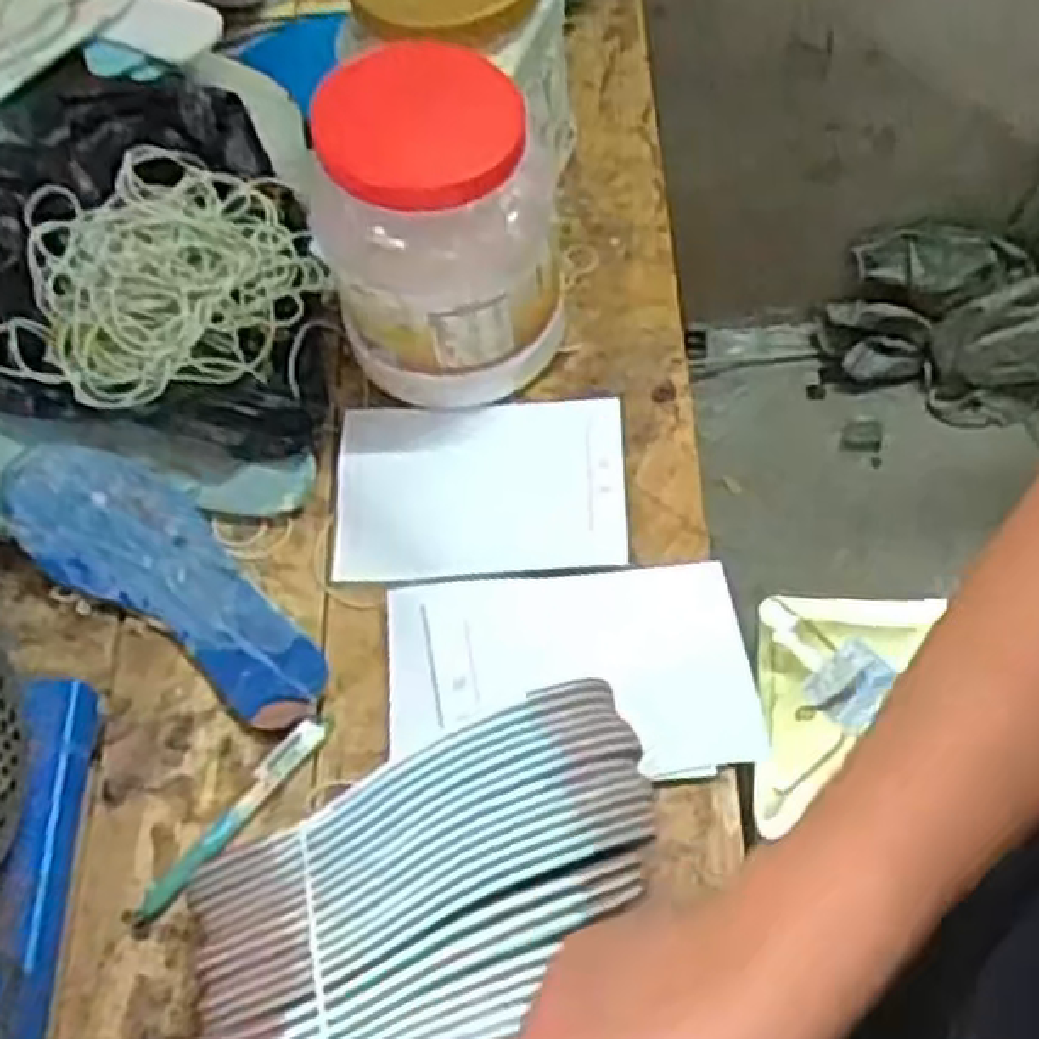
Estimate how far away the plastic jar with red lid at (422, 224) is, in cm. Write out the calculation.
Edges: (417, 41), (452, 409)
Actual size ~ 22.4 cm
Size in the image = sqrt((452 - 417)**2 + (409 - 41)**2) = 370 px
Focal length ~ 1240 px
Distance from the camera = focal length * actual size / size in the image = 1240 * 22.4 / 370 = 75.1 cm
